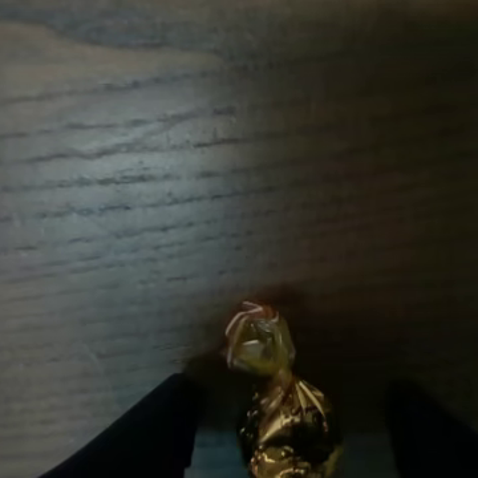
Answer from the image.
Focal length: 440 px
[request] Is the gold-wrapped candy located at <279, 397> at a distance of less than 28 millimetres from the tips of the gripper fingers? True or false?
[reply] true
